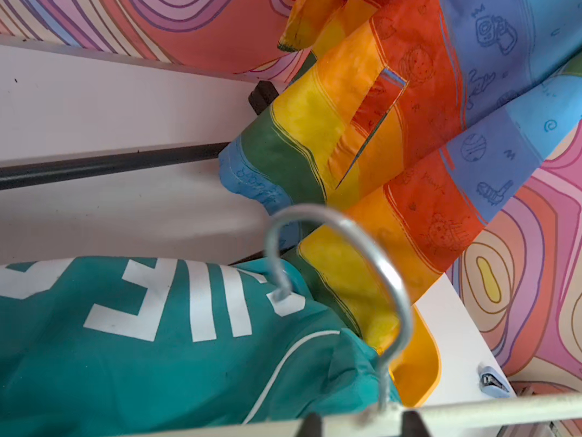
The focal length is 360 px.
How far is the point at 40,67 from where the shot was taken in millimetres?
500

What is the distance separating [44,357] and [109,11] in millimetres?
494

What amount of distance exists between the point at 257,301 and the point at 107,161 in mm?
276

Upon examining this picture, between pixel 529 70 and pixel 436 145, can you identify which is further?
pixel 436 145

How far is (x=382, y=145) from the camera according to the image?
13.03 inches

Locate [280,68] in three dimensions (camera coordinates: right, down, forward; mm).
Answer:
(-12, -278, 750)

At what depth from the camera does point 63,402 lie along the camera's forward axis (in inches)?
7.17

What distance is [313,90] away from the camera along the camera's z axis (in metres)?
0.329

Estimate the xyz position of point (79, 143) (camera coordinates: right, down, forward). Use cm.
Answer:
(-23.1, -7.9, 47.0)

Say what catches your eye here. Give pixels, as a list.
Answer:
- metal hook [404,318]

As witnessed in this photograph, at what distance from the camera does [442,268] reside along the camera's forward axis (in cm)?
28.9

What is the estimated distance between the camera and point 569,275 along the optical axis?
0.567m

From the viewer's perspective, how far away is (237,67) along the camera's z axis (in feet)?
2.308

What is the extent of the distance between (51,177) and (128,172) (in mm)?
74

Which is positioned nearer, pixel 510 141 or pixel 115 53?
pixel 510 141

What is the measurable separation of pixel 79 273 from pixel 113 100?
362 mm

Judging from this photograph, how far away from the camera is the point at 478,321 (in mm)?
721

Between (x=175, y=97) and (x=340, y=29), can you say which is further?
(x=175, y=97)
